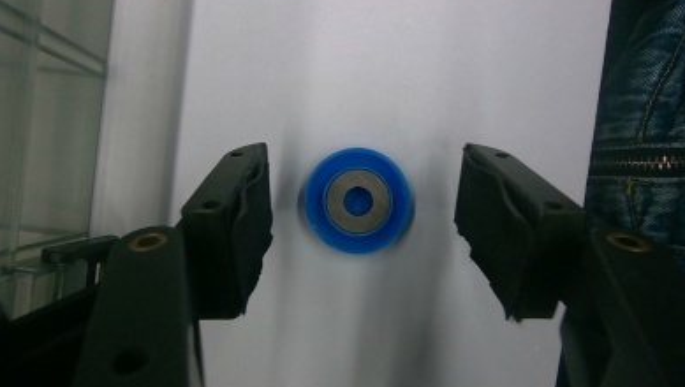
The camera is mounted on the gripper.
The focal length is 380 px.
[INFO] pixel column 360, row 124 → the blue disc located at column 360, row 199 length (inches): 1
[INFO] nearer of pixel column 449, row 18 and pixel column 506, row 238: pixel column 506, row 238
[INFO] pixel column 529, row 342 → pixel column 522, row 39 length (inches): 4
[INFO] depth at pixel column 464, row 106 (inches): 5
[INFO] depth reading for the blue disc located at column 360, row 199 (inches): 4
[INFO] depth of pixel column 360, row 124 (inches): 4
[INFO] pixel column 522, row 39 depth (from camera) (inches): 4
